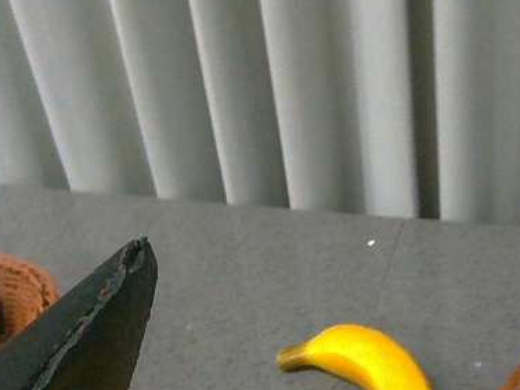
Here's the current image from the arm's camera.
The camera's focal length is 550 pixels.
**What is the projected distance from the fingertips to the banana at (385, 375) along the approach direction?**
I'd say 160 mm.

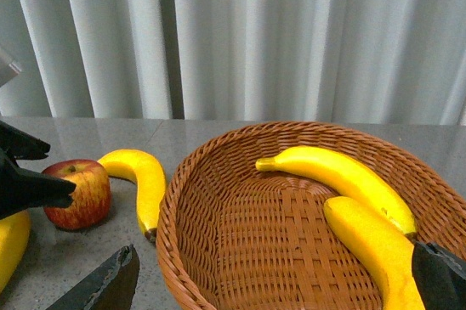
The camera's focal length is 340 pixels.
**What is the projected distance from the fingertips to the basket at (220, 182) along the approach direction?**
I'd say 257 mm.

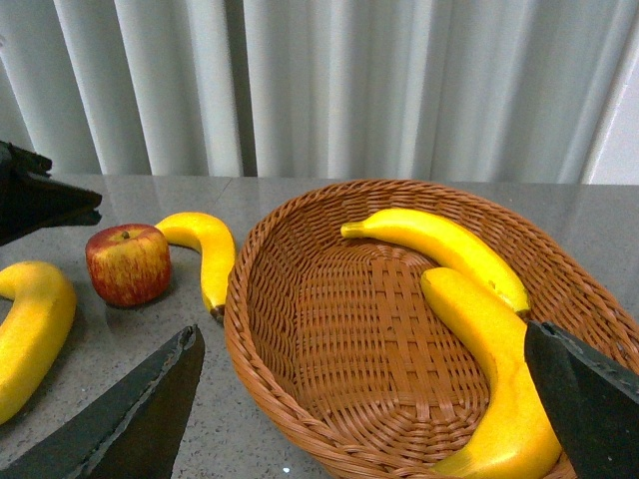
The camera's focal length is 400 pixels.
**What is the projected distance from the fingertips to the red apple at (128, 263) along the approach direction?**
I'd say 202 mm.

